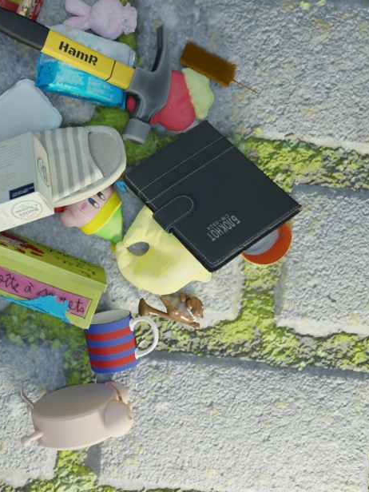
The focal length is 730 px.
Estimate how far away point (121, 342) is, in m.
1.061
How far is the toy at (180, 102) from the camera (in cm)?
108.4
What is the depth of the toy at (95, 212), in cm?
109.5
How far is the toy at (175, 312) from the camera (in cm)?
112.0
